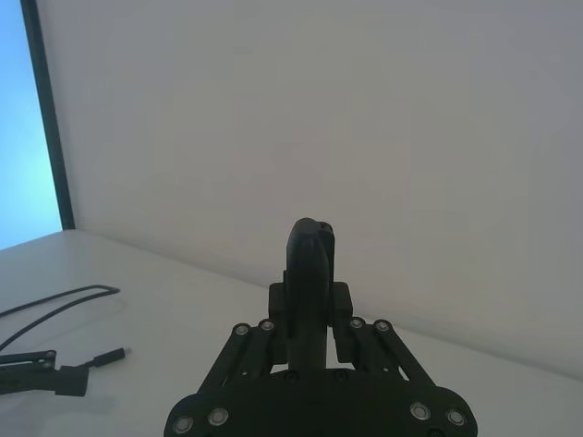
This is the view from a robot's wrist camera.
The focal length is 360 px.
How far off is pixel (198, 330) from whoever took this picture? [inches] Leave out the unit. 16.7
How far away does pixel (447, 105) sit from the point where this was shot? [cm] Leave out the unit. 37.4
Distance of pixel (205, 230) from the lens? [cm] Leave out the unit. 58.5
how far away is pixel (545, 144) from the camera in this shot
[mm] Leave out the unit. 344
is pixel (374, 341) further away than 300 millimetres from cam no
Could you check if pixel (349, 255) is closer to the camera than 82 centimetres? yes
